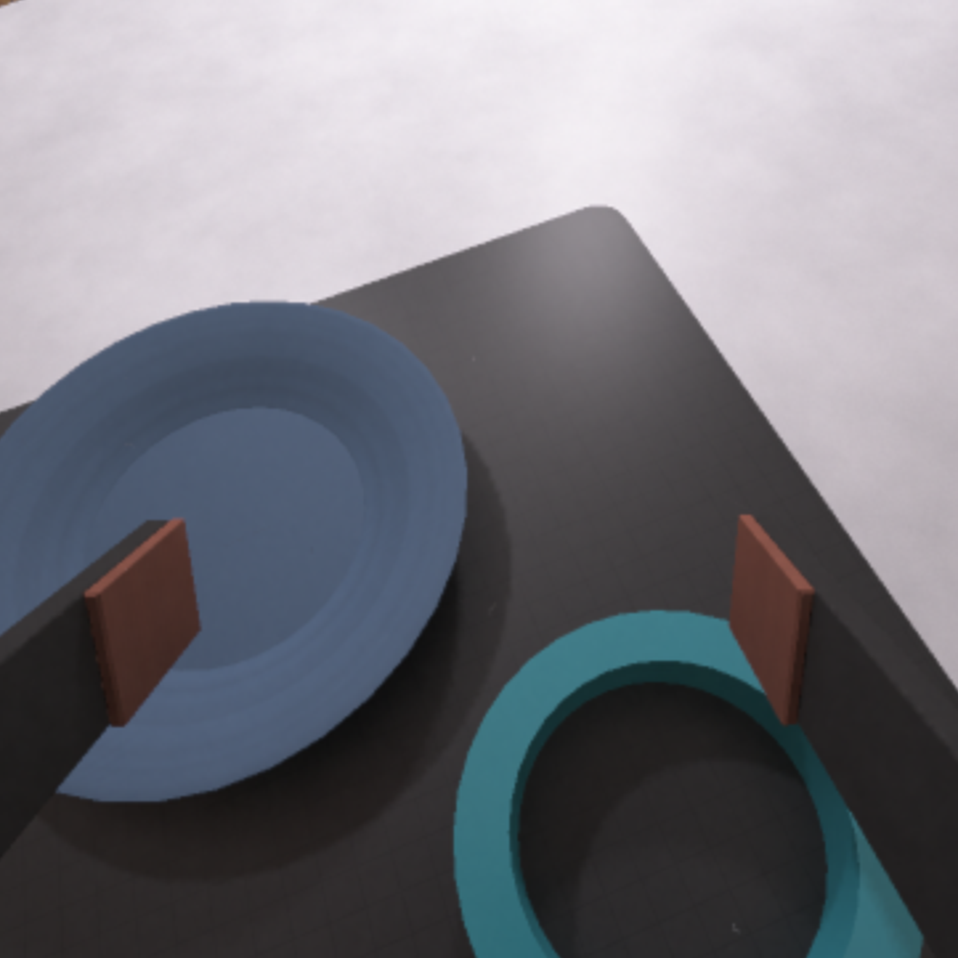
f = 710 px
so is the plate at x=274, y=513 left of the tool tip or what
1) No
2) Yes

2

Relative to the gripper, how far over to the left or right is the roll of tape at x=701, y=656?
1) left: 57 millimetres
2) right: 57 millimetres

2

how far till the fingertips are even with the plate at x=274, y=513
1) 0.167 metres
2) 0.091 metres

2

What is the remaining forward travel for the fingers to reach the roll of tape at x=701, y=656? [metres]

0.030 metres

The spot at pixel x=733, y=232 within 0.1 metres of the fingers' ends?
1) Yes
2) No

2

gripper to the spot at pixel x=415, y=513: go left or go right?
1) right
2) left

2

